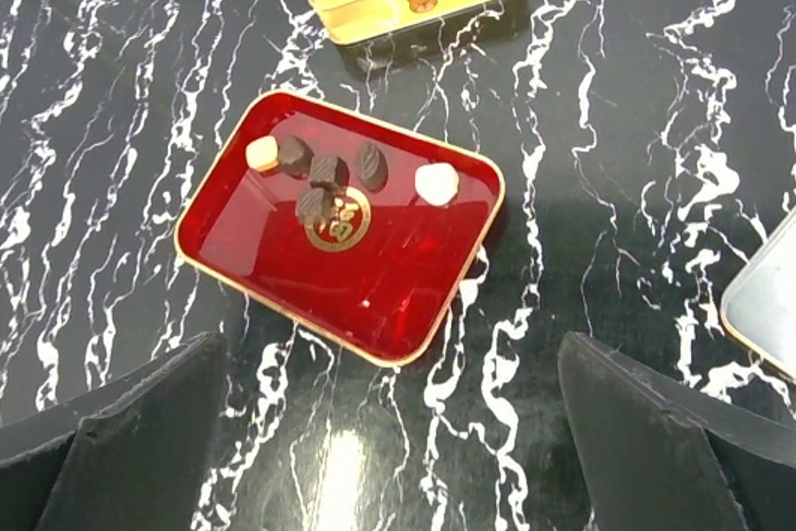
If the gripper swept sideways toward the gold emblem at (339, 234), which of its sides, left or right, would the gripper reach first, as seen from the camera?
right
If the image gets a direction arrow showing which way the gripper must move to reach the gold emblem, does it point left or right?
left
